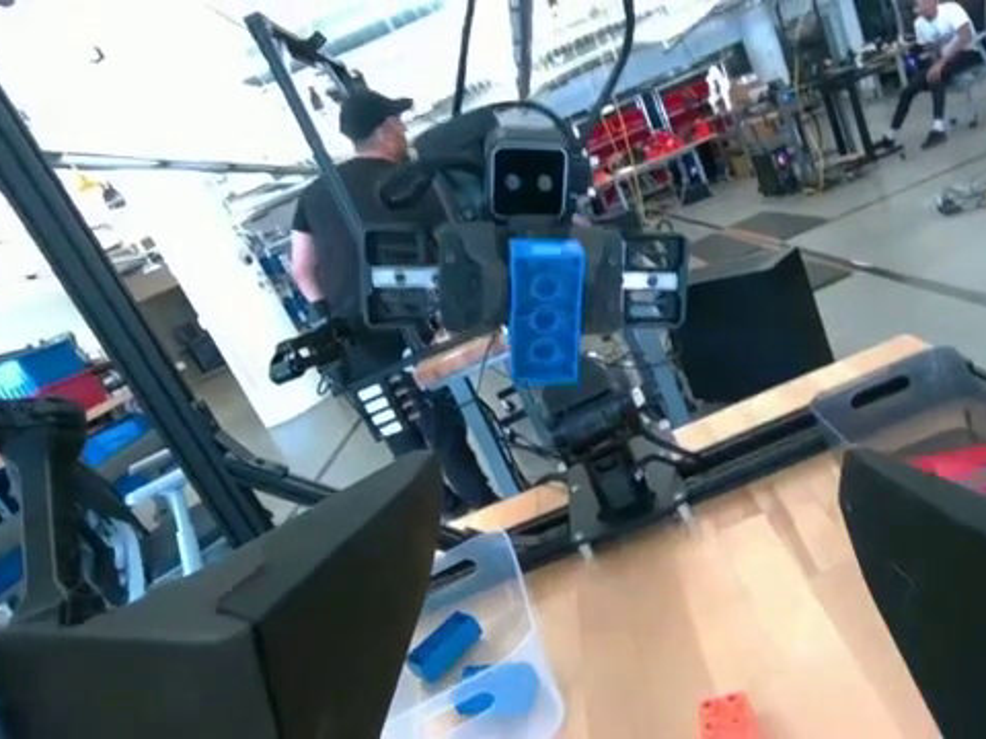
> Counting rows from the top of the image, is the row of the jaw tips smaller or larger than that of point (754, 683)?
Smaller
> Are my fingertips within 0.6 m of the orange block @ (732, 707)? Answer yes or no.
Yes
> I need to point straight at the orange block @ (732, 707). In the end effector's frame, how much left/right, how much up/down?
Right 0.078 m, down 0.296 m
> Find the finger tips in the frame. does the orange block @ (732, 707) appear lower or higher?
Lower
